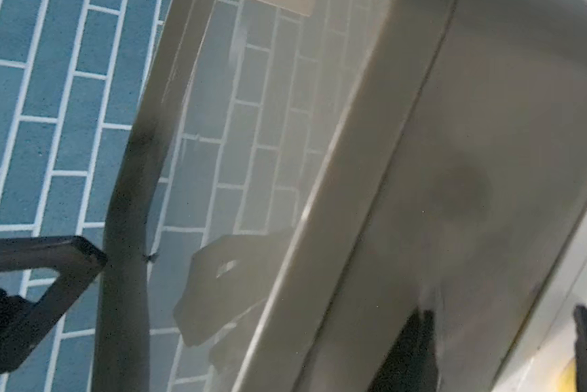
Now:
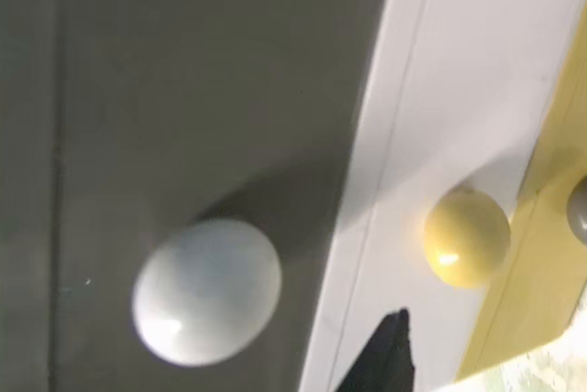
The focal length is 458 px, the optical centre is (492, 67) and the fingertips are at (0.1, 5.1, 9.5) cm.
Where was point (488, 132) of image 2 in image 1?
out of view
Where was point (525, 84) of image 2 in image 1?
out of view
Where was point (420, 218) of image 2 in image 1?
[556, 374]
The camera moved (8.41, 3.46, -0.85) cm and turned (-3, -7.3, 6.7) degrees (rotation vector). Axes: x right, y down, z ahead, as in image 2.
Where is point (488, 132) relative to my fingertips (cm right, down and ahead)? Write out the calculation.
In image 1: out of view, so can't triangulate
Estimated depth ≈ 15.6 cm
Right of the camera = (x - centre x) · depth / focal length = (488 - 492) · 15.6 / 458 = -0.1 cm
Down from the camera = (y - centre y) · depth / focal length = (132 - 67) · 15.6 / 458 = 2.2 cm
From the fingertips = (right, down, depth) - fingertips = (-0.1, 2.2, 15.6) - (0.1, 5.1, 9.5) = (-0.2, -2.9, 6.1) cm
Would the fingertips close on that exact spot? no
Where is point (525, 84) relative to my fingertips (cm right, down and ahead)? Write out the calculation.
In image 1: out of view, so can't triangulate
Estimated depth ≈ 15.8 cm
Right of the camera = (x - centre x) · depth / focal length = (525 - 492) · 15.8 / 458 = 1.1 cm
Down from the camera = (y - centre y) · depth / focal length = (84 - 67) · 15.8 / 458 = 0.6 cm
From the fingertips = (right, down, depth) - fingertips = (1.1, 0.6, 15.8) - (0.1, 5.1, 9.5) = (1.0, -4.5, 6.3) cm
Would the fingertips close on that exact spot? no
